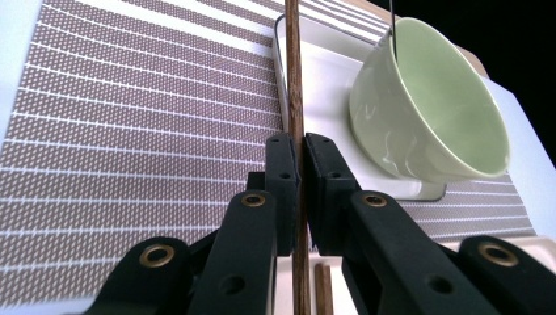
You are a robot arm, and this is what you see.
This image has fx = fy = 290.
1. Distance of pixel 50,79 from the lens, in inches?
5.1 inches
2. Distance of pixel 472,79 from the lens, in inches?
8.9 inches
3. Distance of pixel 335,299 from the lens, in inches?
6.2 inches
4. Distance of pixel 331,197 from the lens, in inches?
3.1 inches
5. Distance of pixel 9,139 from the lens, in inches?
4.5 inches
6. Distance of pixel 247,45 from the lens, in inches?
8.3 inches
